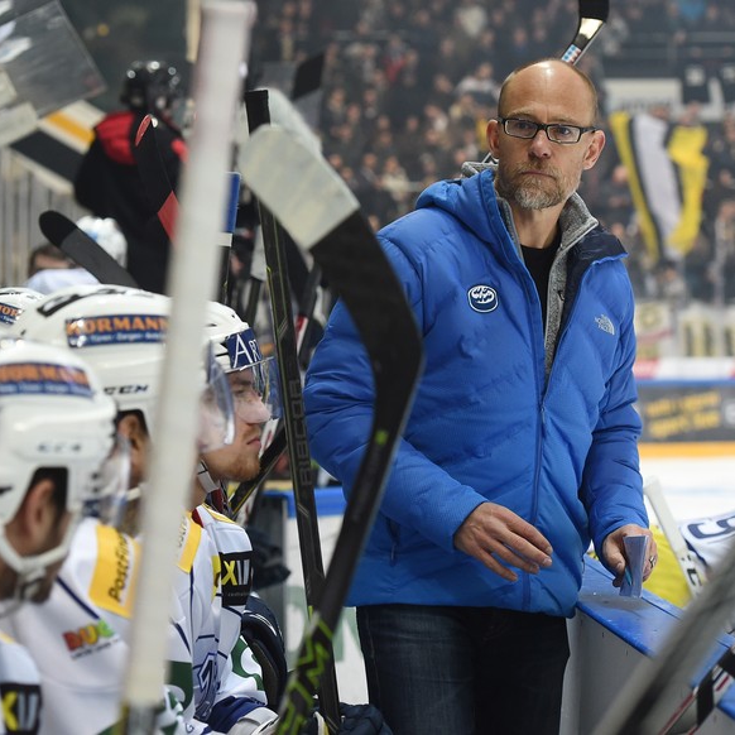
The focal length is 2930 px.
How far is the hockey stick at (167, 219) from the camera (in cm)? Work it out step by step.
Edges: (146, 115), (224, 302)
True size ≈ 34.2 cm
Apparent size = √((224 − 146)² + (302 − 115)²) = 203 px
Distance = focal length × true size ÷ apparent size = 2930 × 34.2 ÷ 203 = 493.6 cm
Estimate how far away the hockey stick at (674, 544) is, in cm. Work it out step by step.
Edges: (649, 477), (698, 591)
True size ≈ 24.3 cm
Apparent size = √((698 − 649)² + (591 − 477)²) = 124 px
Distance = focal length × true size ÷ apparent size = 2930 × 24.3 ÷ 124 = 574.2 cm
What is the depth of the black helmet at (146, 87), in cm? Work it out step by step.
Edges: (121, 87), (179, 87)
True size ≈ 18.7 cm
Apparent size = 179 − 121 = 58 px
Distance = focal length × true size ÷ apparent size = 2930 × 18.7 ÷ 58 = 944.7 cm
